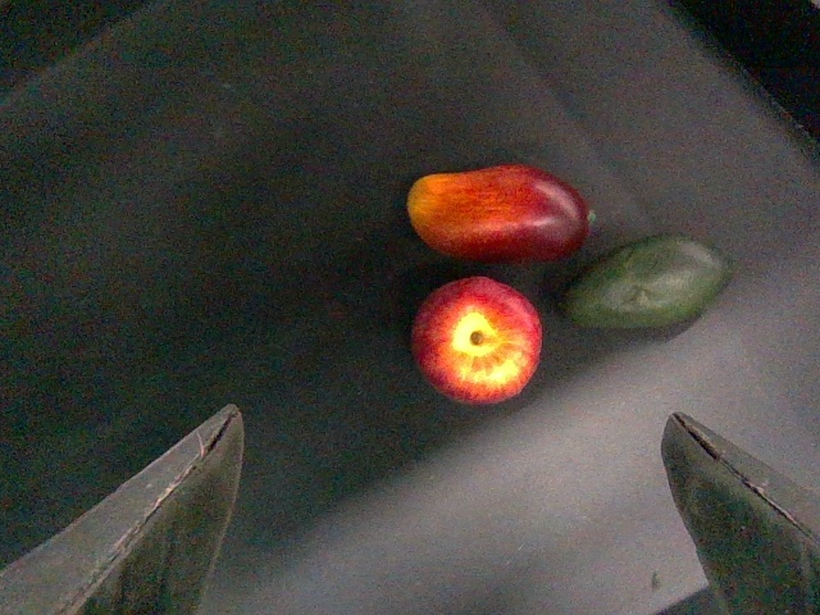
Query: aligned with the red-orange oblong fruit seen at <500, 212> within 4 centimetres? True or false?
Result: False
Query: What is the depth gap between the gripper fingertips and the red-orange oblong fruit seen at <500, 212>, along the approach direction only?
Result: Roughly 24.5 centimetres
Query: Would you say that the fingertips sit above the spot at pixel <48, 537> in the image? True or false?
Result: True
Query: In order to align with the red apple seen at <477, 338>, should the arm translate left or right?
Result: Right
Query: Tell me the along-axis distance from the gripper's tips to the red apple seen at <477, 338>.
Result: Roughly 16.7 centimetres
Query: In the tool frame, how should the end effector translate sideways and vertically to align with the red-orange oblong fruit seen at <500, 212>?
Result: Right 5.0 centimetres, down 3.9 centimetres
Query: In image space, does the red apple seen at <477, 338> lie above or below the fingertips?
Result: Above
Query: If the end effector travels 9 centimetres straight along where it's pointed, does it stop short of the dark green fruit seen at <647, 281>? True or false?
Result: True
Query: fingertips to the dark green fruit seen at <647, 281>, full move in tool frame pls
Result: Right 13.1 centimetres, down 6.4 centimetres, forward 19.4 centimetres
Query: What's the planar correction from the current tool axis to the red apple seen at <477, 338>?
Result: Right 2.9 centimetres, down 8.7 centimetres
